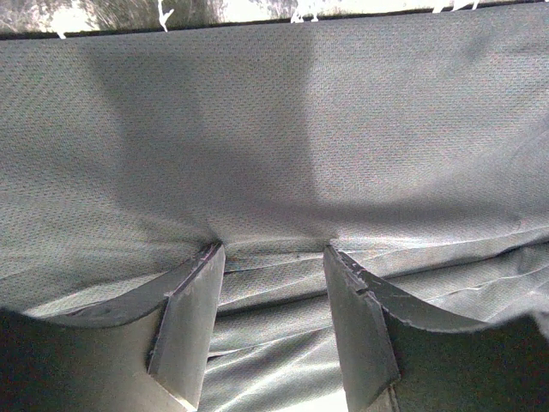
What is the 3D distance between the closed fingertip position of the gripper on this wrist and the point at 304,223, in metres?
0.020

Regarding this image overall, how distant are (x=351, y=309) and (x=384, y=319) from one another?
1.15 inches

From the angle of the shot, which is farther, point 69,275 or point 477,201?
point 477,201

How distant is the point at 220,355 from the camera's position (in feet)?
0.647

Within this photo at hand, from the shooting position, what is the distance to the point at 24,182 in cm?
11.0

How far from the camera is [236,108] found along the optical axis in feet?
0.383

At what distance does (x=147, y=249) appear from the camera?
14.1 centimetres

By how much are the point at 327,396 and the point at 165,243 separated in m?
0.186

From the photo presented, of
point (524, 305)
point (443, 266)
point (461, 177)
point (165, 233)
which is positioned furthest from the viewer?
point (524, 305)

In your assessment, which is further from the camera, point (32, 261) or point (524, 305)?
point (524, 305)

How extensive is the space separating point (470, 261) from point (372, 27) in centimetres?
15.9

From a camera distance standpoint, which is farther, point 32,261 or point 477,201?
point 477,201

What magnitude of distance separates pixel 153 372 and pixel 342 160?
101 mm

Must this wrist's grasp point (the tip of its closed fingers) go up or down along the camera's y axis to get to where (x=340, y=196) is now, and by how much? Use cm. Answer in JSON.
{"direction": "up", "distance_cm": 2.5}

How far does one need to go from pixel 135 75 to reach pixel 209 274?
73 millimetres

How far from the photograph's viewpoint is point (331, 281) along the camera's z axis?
137mm

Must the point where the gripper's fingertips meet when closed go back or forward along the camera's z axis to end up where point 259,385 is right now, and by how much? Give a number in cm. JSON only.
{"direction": "forward", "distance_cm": 7.5}

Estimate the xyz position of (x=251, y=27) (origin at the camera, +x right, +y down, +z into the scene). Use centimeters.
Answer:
(-0.7, -5.7, 10.3)

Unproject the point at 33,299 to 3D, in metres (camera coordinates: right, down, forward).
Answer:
(-0.103, 0.039, 0.140)

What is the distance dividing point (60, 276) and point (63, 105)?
0.245 ft

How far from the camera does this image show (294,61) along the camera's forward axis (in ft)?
0.368

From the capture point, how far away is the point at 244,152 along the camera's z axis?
12.5cm

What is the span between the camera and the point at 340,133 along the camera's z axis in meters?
0.131

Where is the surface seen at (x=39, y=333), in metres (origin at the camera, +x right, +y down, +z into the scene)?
(-0.030, 0.016, 0.042)

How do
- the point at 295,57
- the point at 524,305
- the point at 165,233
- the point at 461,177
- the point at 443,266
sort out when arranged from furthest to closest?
the point at 524,305 → the point at 443,266 → the point at 461,177 → the point at 165,233 → the point at 295,57

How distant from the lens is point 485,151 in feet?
0.497

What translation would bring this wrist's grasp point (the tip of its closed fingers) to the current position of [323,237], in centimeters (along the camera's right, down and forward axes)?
(2.5, -0.6, 1.0)
